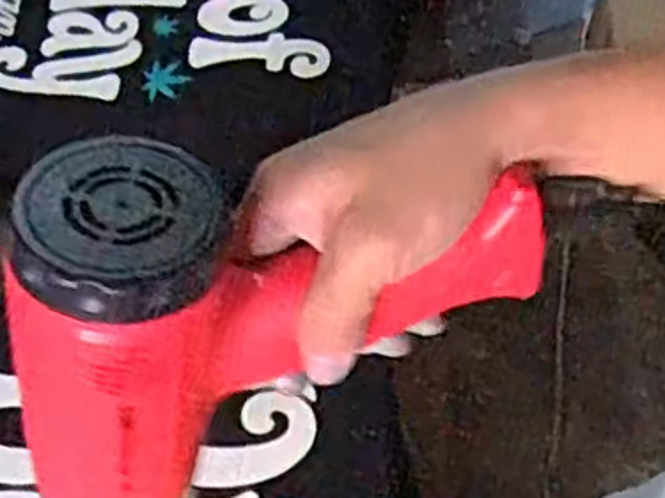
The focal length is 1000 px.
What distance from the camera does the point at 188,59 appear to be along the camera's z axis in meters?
0.72

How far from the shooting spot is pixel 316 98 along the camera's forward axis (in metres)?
0.70

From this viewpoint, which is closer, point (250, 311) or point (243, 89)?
point (250, 311)

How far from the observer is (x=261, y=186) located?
1.194 ft

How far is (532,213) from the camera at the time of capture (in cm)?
36.4

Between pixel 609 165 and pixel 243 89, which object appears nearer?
pixel 609 165

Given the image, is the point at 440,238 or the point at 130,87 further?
the point at 130,87

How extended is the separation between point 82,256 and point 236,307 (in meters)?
0.07

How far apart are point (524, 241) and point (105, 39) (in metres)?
0.46

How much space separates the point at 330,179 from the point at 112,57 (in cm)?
42.3

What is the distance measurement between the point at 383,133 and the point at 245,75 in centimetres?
37.2

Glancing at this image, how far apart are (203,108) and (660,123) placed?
40.8 centimetres

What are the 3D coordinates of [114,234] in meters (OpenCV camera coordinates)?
(-0.068, -0.005, 0.313)

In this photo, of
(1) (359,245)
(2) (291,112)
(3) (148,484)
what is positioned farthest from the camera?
(2) (291,112)

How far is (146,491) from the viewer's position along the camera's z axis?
38.2 cm

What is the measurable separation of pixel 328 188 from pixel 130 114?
1.302ft

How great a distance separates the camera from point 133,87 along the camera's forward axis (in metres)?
0.72

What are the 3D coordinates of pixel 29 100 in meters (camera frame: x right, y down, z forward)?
(-0.218, -0.108, 0.723)

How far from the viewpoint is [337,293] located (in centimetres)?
34.3

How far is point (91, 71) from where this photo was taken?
0.72 meters

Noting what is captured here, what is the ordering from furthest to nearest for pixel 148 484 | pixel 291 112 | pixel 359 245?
pixel 291 112
pixel 148 484
pixel 359 245

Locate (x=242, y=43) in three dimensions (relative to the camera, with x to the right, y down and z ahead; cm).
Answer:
(-6.6, -15.1, 72.6)

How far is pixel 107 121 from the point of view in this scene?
0.71 m
